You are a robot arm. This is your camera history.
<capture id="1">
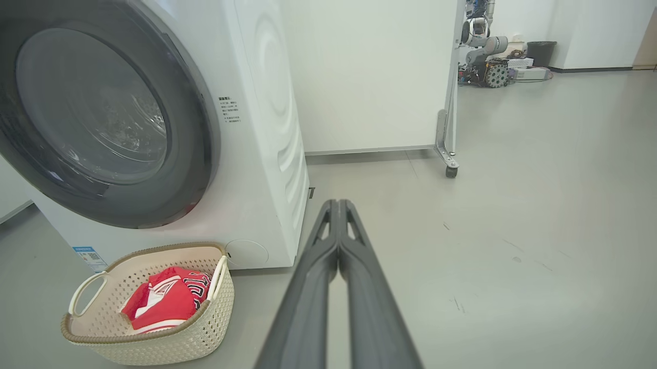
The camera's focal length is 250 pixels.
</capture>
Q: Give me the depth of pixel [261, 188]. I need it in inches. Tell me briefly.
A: Depth: 20.9 inches.
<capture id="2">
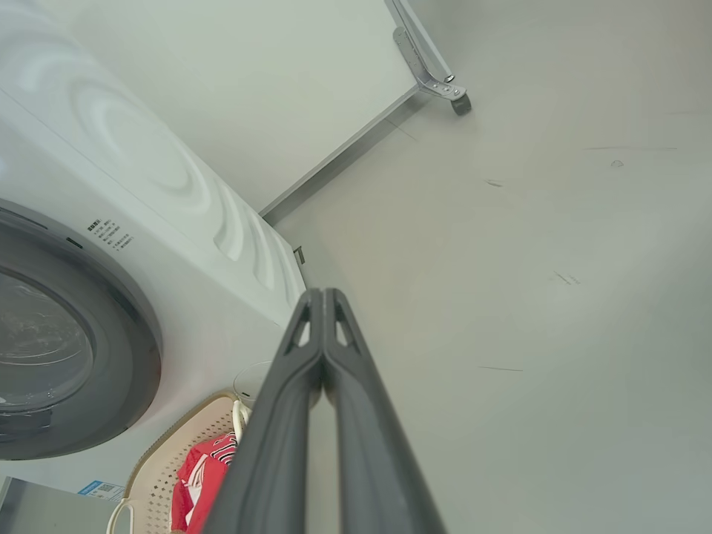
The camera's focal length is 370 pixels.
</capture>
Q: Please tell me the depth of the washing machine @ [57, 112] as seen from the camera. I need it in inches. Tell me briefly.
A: Close to 16.2 inches.
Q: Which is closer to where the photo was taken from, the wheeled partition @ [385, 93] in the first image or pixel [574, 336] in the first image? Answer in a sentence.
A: The closer one is pixel [574, 336] in the first image.
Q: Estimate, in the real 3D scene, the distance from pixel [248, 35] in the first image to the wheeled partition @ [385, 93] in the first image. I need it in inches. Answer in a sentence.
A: That's roughly 25.0 inches.
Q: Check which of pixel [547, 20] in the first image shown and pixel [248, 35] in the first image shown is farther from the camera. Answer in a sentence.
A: That would be pixel [547, 20] in the first image shown.
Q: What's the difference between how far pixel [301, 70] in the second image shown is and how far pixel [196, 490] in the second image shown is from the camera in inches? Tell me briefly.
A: Approximately 13.2 inches.
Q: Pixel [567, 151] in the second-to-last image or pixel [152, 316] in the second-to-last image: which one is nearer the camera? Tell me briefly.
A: Should be pixel [152, 316] in the second-to-last image.
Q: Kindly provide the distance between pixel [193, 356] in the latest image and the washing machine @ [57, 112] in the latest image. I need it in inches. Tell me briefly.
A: About 14.9 inches, straight-line.
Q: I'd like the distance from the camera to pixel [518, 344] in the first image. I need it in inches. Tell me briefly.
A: Looks like 18.4 inches.
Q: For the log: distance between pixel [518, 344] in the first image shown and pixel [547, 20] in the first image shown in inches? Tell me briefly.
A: About 118.7 inches apart.
